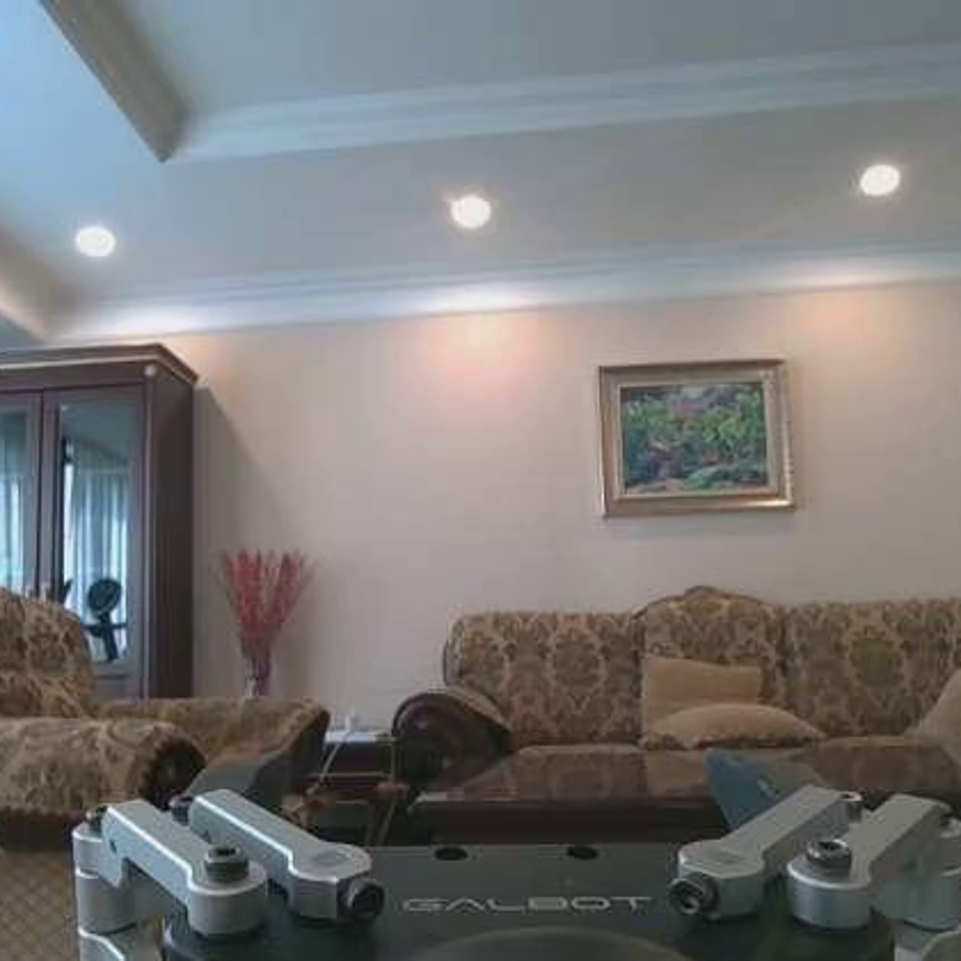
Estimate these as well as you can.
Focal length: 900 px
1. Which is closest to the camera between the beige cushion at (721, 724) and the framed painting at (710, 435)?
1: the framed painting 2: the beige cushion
2
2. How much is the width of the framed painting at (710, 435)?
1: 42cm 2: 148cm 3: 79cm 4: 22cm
3
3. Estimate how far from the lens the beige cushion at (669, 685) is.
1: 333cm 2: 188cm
1
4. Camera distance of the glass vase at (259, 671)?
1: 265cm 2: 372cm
2
